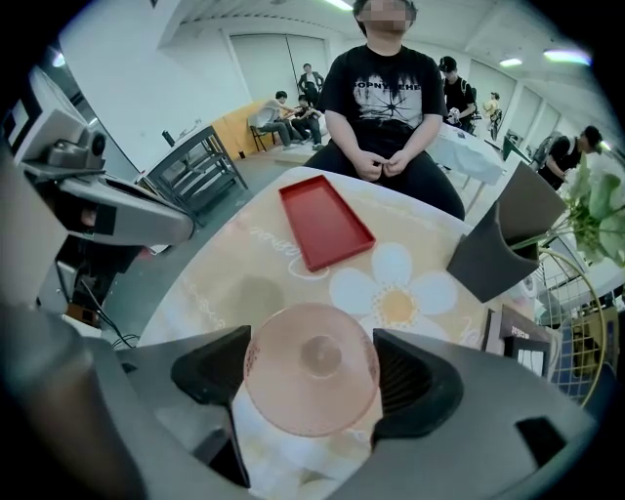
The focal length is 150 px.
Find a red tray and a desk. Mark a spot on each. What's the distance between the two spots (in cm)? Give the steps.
Red tray: at (325, 224), depth ~ 23.9 cm
Desk: at (240, 270), depth ~ 22.2 cm
Difference across the image ~ 15.6 cm
Depth difference = 23.9 - 22.2 = 1.7 cm
Straight-line distance = sqrt(difference across the image**2 + depth difference**2) = sqrt(15.6**2 + 1.7**2) = 15.7 cm
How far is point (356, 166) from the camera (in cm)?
46.6
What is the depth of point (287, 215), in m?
0.256
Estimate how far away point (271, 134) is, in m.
2.410
